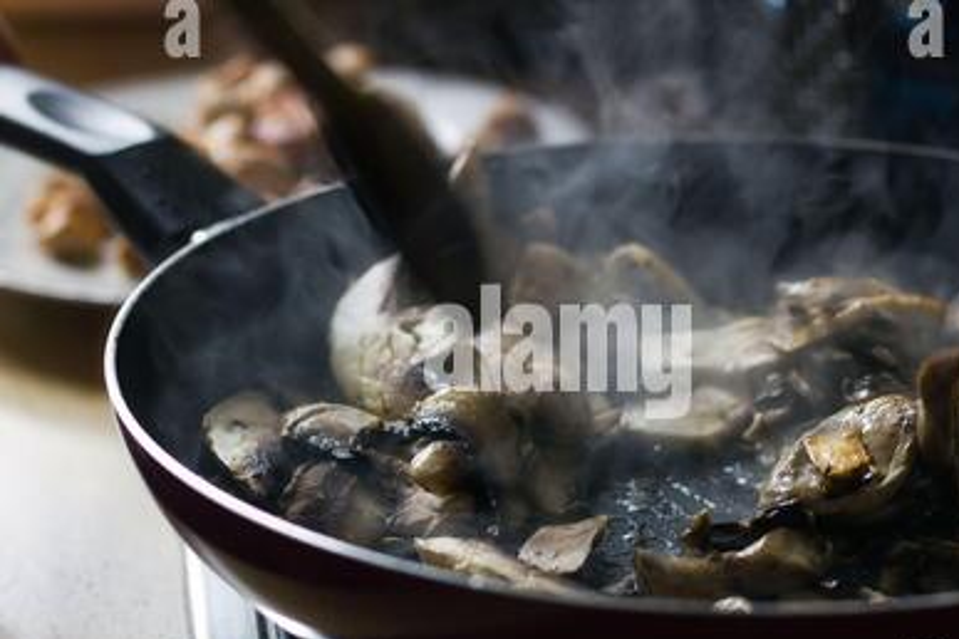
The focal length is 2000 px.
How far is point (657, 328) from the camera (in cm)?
60.6
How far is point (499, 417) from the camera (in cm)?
52.0
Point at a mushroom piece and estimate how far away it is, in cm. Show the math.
Position in the image: (739, 570)
Edges: (640, 580), (828, 560)
Apparent size = √((828 - 640)² + (580 - 560)²) = 189 px
True size ≈ 4.5 cm
Distance from the camera = focal length × true size / apparent size = 2000 × 4.5 / 189 = 47.6 cm
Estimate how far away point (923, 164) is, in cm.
67.0
